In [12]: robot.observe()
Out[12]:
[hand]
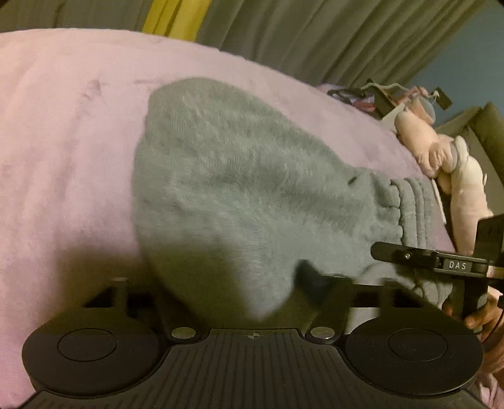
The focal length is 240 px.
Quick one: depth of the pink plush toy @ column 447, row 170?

It's 573mm away.

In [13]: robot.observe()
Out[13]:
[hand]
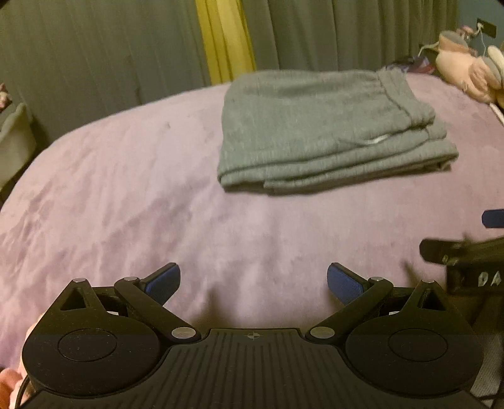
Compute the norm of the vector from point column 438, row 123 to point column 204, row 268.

Best guess: 379mm.

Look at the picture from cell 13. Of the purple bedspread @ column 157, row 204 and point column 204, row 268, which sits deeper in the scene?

It's the purple bedspread @ column 157, row 204.

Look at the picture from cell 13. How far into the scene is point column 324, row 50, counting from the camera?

Looks like 1088mm.

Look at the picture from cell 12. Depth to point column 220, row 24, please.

The depth is 833mm.

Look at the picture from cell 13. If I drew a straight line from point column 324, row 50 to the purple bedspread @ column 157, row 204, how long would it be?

1329mm

